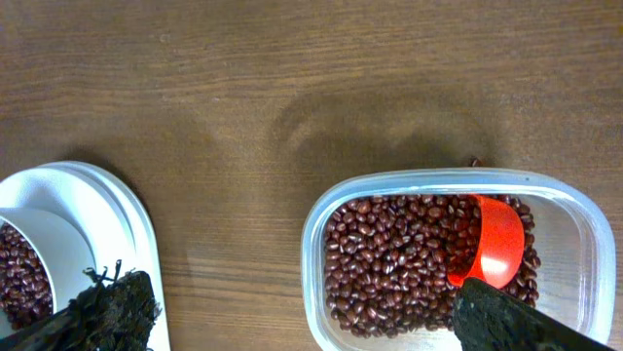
In a left-to-right mirrored copy of this picture, which half holds the scoop seen at (494, 268): left or right?
Answer:
left
Sweeping your eyes across from the right edge, would the scoop seen at (494, 268) be seen after or before the midpoint?
Answer:
before
To push the bowl seen at (574, 244) off the nearer of the photo's left and right edges, which side of it do I poke, left or right?
Answer:
left
